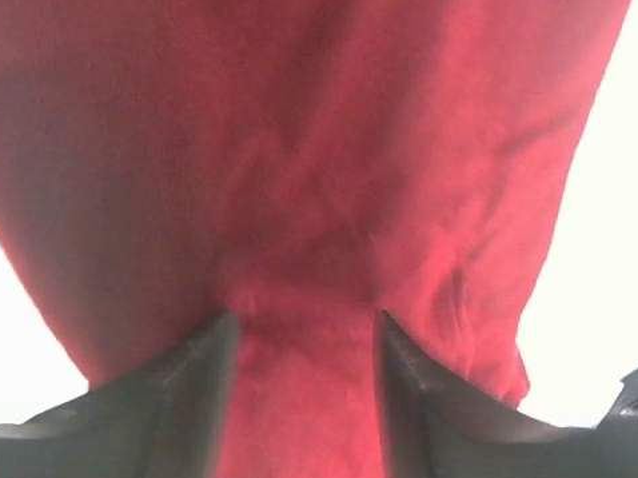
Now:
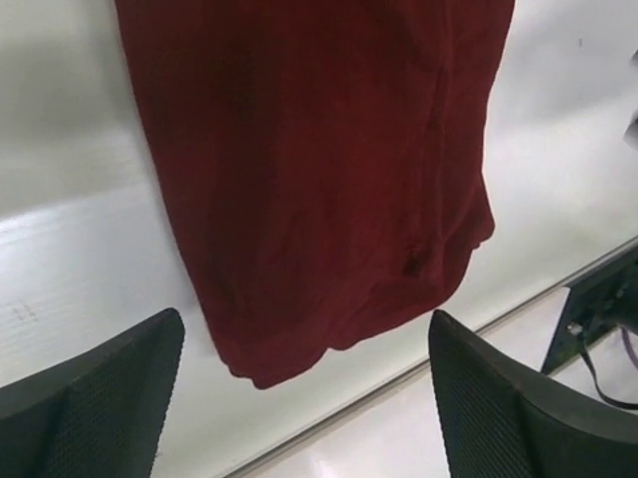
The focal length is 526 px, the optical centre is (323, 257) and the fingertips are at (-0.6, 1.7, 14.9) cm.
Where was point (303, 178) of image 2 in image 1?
[316, 451]
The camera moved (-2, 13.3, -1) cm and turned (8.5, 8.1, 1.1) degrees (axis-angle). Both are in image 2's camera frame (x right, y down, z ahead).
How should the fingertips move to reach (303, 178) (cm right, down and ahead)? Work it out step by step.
Match in image 1: (316, 451)
Lens distortion: small
With the camera's turn undone = (316, 451) rotated by (-8.5, -8.1, -1.1) degrees = (243, 550)
Parallax in y = 550 - 178 = 372 px
Pixels from centre = 550 - 257 = 293 px
Depth = (focal length * move down - pixels from centre * move ahead) / parallax = (526 * 13.3 - 293 * (-1)) / 372 = (6995.8 - (-293)) / 372 = 7288.8 / 372 = 19.6 cm
Right of the camera = (x - centre x) * depth / focal length = (303 - 323) * 19.6 / 526 = -0.7 cm
Down from the camera = (y - centre y) * depth / focal length = (178 - 257) * 19.6 / 526 = -2.9 cm
From the fingertips = (right, down, depth) - fingertips = (-0.7, -2.9, 19.6) - (-0.6, 1.7, 14.9) = (-0.1, -4.6, 4.7) cm
If I closed now, would that point be between the fingertips? no
